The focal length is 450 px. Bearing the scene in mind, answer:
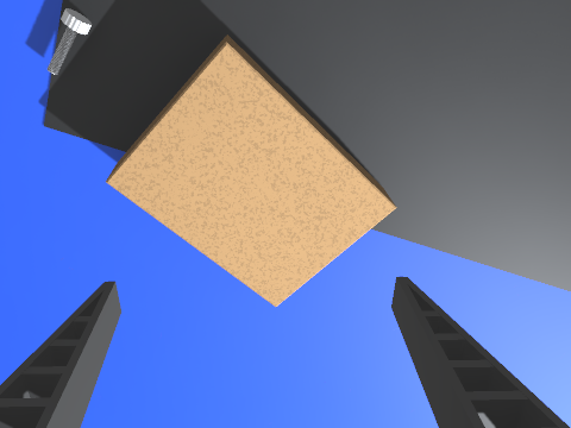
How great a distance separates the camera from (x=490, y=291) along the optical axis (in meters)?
0.30

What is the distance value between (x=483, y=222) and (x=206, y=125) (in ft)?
0.57

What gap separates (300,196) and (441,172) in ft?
0.28

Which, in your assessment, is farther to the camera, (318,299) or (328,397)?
(328,397)

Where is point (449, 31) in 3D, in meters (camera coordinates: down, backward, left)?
(-0.086, -0.218, -0.077)

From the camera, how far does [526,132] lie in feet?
0.81

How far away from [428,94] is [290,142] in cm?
7.8

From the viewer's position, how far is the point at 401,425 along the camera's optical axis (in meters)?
0.36

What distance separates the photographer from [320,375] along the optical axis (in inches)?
12.69

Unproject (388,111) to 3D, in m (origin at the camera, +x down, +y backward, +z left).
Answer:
(-0.052, -0.233, -0.052)

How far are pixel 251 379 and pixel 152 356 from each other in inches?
2.84

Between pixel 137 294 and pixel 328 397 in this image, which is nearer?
pixel 137 294

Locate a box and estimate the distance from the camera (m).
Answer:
(250, 177), 0.215 m

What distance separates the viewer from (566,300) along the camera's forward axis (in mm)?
308

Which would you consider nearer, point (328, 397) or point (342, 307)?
point (342, 307)

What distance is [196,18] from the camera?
20.3 centimetres

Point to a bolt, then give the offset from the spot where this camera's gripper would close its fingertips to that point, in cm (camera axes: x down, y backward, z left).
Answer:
[68, 38], offset (-10.3, -5.5, 8.8)

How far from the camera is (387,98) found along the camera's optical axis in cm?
23.0

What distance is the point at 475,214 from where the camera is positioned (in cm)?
26.8
